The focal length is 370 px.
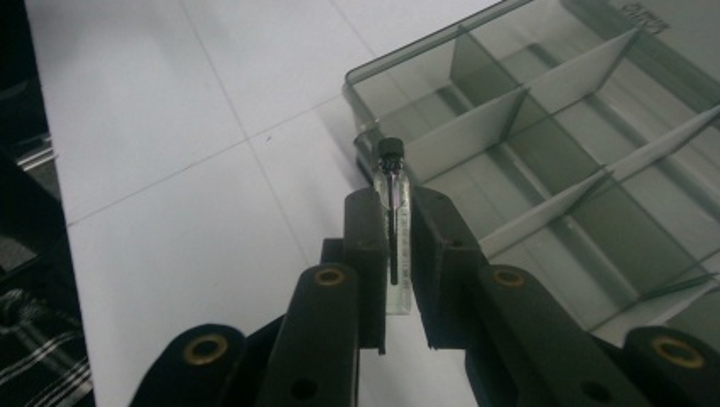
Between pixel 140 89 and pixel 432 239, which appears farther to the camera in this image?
pixel 140 89

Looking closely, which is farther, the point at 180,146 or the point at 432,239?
the point at 180,146

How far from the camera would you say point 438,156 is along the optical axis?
17.1cm

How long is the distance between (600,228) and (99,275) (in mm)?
236

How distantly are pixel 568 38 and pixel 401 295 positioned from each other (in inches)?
8.47

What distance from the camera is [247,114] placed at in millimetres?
218

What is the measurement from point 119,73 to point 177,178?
0.329ft

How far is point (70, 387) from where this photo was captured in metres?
0.192

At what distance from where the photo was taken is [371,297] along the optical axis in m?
0.078

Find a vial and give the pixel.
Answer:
(391, 223)

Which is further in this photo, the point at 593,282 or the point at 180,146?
the point at 180,146

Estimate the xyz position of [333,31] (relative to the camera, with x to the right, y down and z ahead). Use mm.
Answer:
(-16, -114, 241)

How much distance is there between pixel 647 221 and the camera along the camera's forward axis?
13.0 centimetres

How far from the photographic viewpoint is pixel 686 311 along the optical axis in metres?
0.135

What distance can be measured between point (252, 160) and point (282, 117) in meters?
0.032

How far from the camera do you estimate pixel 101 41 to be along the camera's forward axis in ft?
0.843

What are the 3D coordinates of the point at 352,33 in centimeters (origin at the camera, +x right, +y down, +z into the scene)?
(-0.4, -11.1, 23.9)

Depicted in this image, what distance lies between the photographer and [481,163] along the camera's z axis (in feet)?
0.619
